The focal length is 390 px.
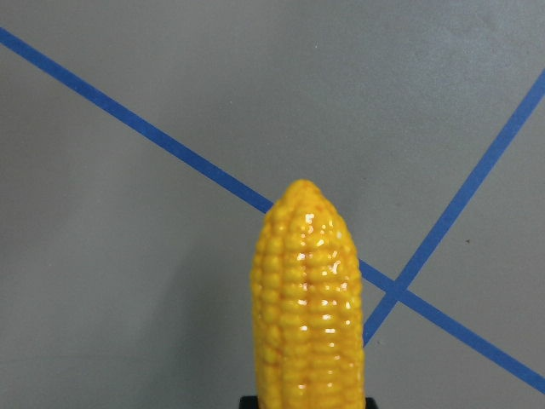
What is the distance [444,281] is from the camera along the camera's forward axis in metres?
0.279

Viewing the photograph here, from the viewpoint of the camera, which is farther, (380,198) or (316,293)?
(380,198)

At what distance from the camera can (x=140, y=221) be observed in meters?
0.289

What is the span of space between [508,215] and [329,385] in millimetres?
212

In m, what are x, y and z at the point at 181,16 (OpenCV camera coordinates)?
(-0.064, -0.131, 0.275)

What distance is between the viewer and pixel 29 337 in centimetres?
30.2

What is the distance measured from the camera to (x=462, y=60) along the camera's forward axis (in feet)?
0.872

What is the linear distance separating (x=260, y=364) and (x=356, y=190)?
6.60 inches

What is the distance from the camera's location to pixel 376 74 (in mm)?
270

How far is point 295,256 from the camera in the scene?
135mm

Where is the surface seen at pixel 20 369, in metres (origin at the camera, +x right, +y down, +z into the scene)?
(-0.197, 0.130, 0.305)

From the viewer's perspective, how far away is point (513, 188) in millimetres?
271

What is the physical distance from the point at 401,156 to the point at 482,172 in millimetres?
56

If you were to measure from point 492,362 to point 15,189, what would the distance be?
0.372 meters

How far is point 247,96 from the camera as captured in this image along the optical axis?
0.277m

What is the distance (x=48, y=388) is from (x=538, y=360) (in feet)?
1.205

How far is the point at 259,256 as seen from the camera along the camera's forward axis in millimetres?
143

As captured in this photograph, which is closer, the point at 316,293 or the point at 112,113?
the point at 316,293

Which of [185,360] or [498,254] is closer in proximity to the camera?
[498,254]

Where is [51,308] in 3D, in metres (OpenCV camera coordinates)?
(-0.169, 0.080, 0.299)

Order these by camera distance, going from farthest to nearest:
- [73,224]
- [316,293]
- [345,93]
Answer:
[73,224], [345,93], [316,293]

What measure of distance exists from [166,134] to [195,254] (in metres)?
0.090

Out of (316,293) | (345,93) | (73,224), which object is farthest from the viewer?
(73,224)
